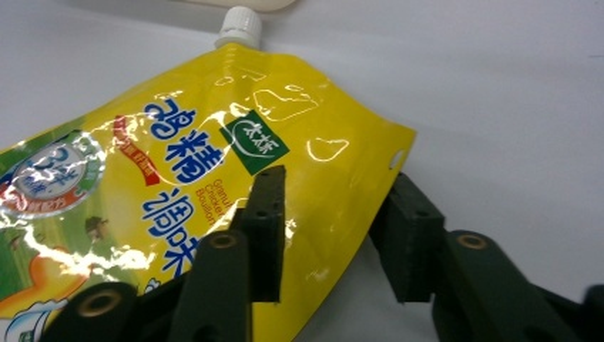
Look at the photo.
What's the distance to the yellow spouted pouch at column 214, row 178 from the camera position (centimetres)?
It's roughly 13.0 centimetres from the lens.

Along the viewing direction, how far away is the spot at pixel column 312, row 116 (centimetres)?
Around 12.0 centimetres.

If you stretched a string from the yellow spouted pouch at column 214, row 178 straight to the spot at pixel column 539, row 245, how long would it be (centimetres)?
Estimated: 12.4 centimetres.

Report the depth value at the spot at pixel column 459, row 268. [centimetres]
The spot at pixel column 459, row 268 sits about 6.2 centimetres away.

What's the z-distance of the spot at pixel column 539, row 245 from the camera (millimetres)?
Looks like 107 millimetres.

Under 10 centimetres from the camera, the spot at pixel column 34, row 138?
no

